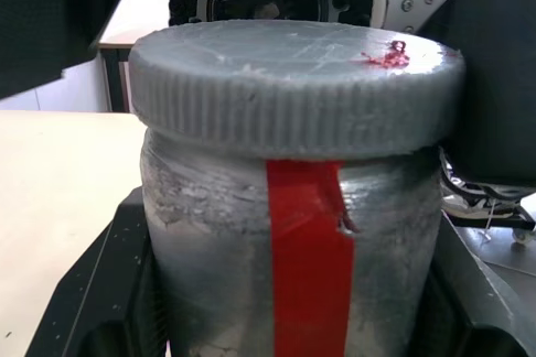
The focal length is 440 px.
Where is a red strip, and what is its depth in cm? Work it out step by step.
Location: (311, 248)
Endpoints: (274, 295), (350, 292)
Apparent size = √((350 - 274)² + (295 - 292)²) = 76 px
True size ≈ 1.0 cm
Distance from the camera = focal length × true size / apparent size = 440 × 1.0 / 76 = 5.8 cm
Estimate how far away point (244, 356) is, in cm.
6.3
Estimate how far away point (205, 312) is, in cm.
6.3
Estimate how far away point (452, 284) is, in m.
0.061
